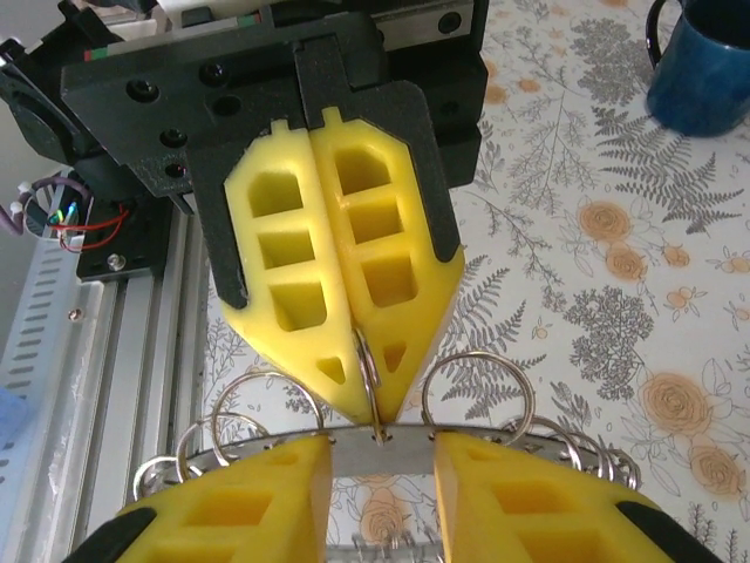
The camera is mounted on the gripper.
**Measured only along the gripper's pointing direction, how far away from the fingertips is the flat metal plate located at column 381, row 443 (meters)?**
0.005m or so.

